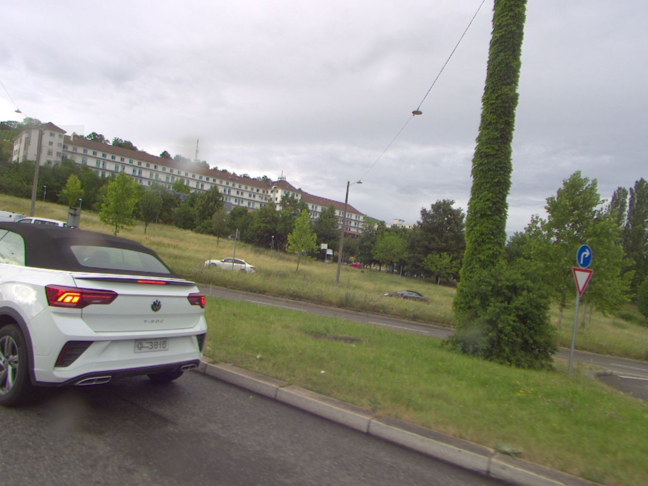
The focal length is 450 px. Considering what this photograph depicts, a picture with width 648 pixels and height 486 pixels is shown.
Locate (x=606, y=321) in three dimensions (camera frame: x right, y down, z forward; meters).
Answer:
(40.03, 10.67, 63.65)

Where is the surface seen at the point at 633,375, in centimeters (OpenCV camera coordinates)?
(1288, 529, 1860)

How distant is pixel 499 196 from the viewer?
12762 mm

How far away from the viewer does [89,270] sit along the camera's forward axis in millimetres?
3877

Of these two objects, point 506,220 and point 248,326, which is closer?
point 248,326

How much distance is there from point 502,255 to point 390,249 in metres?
57.7

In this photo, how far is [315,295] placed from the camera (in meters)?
26.2

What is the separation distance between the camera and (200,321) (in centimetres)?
454

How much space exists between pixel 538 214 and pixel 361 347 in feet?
83.1

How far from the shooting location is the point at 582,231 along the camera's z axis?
29068 mm

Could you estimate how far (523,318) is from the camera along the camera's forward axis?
12012 mm

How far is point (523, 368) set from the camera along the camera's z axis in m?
11.3

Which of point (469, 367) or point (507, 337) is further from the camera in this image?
point (507, 337)

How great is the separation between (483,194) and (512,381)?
20.9 feet

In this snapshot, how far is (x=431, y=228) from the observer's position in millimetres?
79888

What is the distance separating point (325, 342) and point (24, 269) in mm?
6044

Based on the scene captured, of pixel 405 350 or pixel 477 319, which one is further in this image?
pixel 477 319

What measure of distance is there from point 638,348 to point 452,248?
169 ft

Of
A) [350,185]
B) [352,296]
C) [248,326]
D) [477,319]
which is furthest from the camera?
[350,185]

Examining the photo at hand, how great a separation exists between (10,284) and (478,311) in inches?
429

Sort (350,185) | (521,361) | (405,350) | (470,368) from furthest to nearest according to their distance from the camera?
(350,185) > (521,361) > (405,350) > (470,368)

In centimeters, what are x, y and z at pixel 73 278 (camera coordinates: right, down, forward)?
(-206, 28, 372)

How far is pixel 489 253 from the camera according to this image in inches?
495
